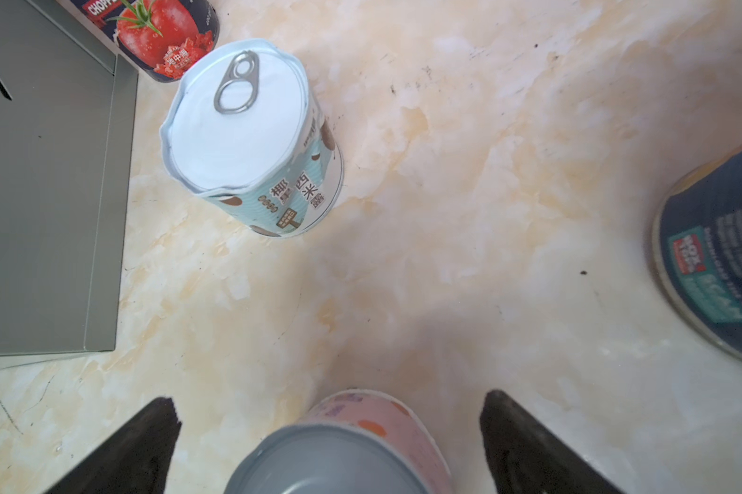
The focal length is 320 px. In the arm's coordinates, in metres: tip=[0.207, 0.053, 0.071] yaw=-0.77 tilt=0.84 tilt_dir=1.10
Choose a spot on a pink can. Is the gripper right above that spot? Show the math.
Pink can: at (343, 470)
Spot straight below the gripper: (365, 384)
Gap right in the picture ~ 0.004 m
Gap up in the picture ~ -0.016 m
Picture right, in the arm's axes = (cos(yaw), sin(yaw)) = (cos(-0.77), sin(-0.77)) = (0.718, -0.696)
Picture up, in the arm's axes = (-sin(yaw), cos(yaw)) = (0.696, 0.718)
Move = gap right * picture right + gap up * picture up = 0.004 * (0.718, -0.696) + (-0.016) * (0.696, 0.718) = (-0.008, -0.014) m
New position = tip + move = (0.207, 0.053) + (-0.008, -0.014) = (0.199, 0.039) m
Length of the move = sqrt((-0.008)**2 + (-0.014)**2) = 0.016 m
Lined up (within 0.02 m)? 0.016 < 0.02, so yes
